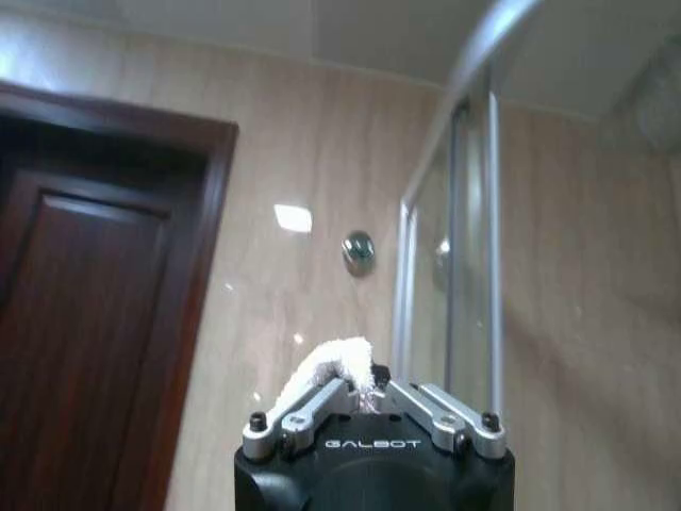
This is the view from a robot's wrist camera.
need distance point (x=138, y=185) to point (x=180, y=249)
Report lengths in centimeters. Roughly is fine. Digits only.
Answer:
21
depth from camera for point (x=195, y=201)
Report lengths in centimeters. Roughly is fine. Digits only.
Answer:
108
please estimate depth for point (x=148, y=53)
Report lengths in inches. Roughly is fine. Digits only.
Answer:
43
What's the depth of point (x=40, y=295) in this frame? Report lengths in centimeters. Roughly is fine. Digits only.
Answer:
101
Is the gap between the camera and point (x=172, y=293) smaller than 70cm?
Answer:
No
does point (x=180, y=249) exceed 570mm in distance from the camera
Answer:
Yes
